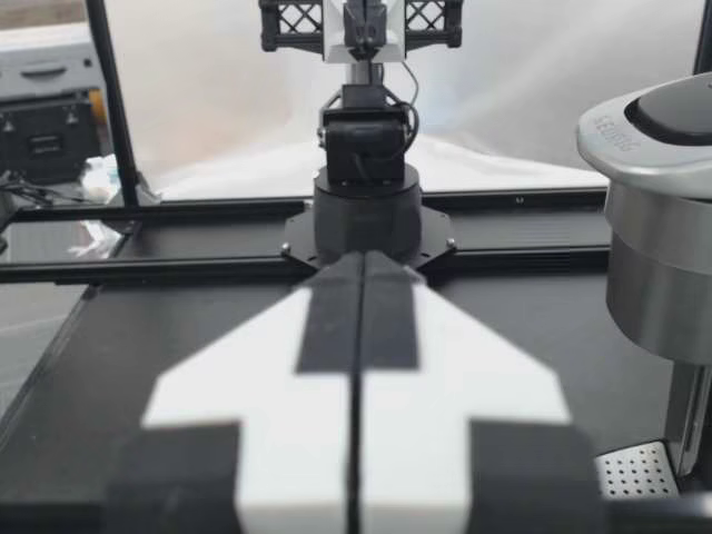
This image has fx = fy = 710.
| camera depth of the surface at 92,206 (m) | 0.946 |
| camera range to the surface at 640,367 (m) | 0.633 |
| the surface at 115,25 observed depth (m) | 0.884 |
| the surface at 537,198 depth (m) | 0.903 |
